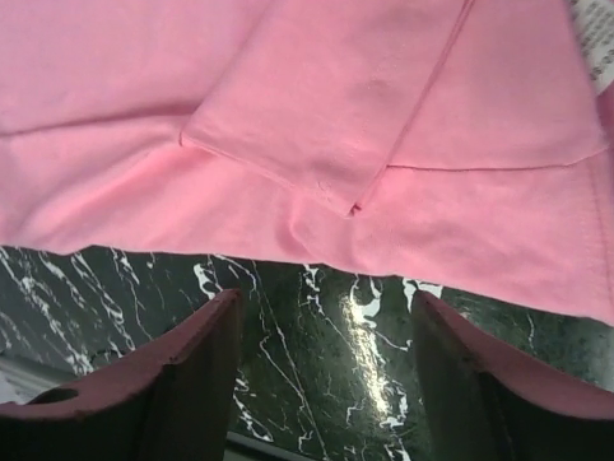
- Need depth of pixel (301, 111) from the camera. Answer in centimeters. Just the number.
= 24.2
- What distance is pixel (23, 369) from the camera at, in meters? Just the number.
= 0.751
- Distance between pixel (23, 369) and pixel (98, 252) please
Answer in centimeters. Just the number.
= 43.8
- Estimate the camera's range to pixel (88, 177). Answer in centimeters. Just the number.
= 36.4
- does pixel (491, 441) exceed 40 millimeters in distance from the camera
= Yes.
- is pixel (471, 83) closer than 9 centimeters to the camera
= No.
